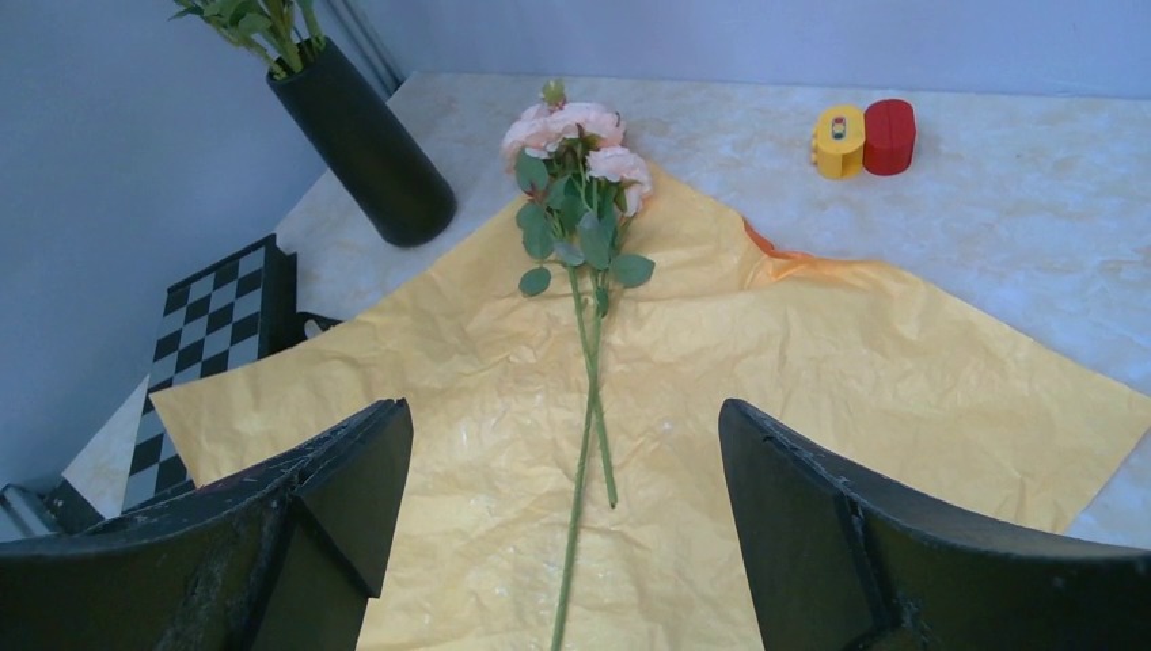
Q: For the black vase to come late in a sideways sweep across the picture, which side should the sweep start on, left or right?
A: right
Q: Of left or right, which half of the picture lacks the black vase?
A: right
